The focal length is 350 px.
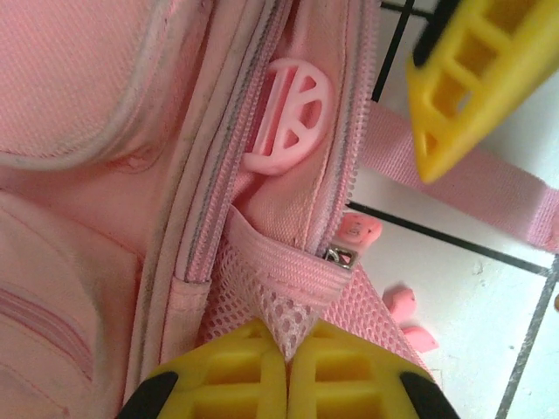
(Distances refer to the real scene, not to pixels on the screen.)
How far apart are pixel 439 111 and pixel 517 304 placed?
0.11 metres

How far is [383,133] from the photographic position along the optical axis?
6.37 inches

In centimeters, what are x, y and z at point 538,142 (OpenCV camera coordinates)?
(11.8, -3.1, 15.5)

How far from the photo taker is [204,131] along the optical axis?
0.298 feet

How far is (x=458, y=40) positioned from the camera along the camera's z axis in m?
0.09

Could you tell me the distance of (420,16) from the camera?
0.545 ft

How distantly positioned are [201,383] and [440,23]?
101 millimetres

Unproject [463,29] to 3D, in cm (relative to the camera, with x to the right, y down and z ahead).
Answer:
(4.5, -4.5, 8.3)

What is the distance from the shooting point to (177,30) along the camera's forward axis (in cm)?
9.5

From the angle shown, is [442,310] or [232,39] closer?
[232,39]

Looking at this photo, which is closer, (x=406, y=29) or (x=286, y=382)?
(x=286, y=382)

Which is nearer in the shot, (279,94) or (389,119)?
(279,94)

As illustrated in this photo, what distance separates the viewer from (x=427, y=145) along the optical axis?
10.6cm

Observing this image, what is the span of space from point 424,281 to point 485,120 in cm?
9.1

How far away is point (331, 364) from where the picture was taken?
0.07 meters

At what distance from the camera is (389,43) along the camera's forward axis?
6.62 inches

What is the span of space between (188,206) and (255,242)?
2.3 centimetres

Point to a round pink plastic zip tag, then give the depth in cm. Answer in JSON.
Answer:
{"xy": [288, 113], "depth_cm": 8.9}
